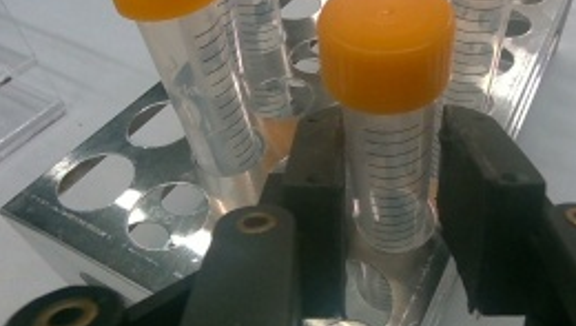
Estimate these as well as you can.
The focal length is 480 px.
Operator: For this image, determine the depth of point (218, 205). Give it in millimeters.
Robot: Point (218, 205) sits about 119 mm away.
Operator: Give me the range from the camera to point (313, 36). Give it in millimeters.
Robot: Approximately 164 mm.
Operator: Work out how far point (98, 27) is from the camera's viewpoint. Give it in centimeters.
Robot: It's about 32.0 cm away.
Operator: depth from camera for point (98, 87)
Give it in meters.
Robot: I'd say 0.278 m.
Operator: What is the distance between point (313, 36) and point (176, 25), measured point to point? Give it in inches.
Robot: Somewhere around 3.0 in.
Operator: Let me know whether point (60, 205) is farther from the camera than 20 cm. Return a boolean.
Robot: False
